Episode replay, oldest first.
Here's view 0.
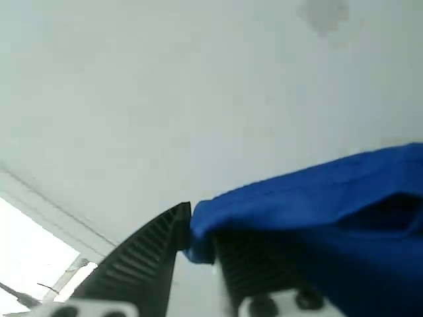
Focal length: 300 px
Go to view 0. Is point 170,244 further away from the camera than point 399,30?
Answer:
no
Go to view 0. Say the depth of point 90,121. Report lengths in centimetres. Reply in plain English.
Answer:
Depth: 54.0 cm.
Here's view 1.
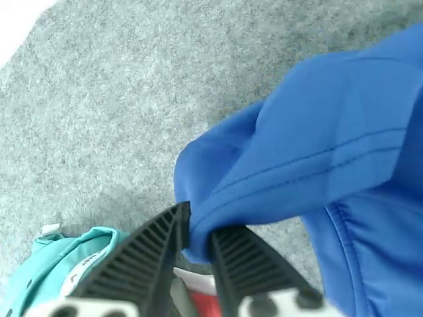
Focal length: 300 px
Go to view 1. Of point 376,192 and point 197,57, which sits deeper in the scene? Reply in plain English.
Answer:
Point 197,57, it's more distant.
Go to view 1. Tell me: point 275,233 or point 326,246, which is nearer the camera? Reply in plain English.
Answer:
Point 326,246 is closest.
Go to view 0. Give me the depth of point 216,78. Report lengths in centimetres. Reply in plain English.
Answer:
That's 50.3 cm.
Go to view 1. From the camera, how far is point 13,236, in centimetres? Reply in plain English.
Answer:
I'd say 29.9 cm.
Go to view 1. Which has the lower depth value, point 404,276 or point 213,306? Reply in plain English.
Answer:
Point 404,276 is nearer the lens.
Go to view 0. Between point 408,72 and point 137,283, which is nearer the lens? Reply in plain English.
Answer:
The nearer one is point 137,283.
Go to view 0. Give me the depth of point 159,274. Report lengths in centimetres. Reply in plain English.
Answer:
Somewhere near 8.9 cm.
